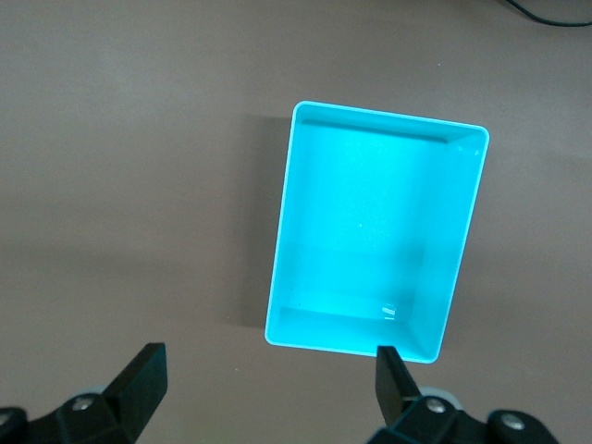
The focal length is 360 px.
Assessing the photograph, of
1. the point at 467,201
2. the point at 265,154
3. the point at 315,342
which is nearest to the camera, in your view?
the point at 467,201

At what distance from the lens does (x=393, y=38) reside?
50.8 cm

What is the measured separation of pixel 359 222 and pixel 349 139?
128 mm

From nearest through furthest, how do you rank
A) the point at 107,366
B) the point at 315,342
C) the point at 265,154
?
the point at 315,342, the point at 265,154, the point at 107,366

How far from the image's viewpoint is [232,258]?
1.865ft

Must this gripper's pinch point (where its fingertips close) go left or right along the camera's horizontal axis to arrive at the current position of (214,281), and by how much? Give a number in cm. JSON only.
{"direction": "left", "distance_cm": 12.4}

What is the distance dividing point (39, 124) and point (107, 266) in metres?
0.236

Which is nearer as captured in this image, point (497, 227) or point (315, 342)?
point (315, 342)

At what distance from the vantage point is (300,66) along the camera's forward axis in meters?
0.515

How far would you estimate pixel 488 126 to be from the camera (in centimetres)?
53.0

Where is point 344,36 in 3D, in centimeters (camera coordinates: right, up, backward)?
(6.6, 26.7, -50.7)

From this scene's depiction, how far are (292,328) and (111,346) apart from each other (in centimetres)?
32.0

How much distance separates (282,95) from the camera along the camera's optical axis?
1.713ft

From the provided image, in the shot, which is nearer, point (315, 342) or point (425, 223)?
point (315, 342)

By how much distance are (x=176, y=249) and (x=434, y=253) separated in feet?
1.299

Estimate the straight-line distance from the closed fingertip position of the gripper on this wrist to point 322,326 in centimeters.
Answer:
39.4

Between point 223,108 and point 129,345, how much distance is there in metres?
0.419

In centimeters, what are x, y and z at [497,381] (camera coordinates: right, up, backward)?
(34.1, -27.1, -60.8)

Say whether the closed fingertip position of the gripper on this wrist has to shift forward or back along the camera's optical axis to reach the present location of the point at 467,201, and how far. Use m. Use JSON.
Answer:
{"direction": "forward", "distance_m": 0.284}

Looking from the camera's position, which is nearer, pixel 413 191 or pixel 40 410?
pixel 413 191

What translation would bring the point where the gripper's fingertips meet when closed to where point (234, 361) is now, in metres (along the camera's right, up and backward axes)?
(-0.097, -0.173, -0.439)

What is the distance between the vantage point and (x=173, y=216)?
0.556 meters

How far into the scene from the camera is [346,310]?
584 mm

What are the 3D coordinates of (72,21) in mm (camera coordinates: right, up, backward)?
(-321, 287, -504)

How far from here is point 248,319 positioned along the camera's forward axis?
58.8cm

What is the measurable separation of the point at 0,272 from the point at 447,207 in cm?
70.2

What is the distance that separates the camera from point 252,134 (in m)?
0.533
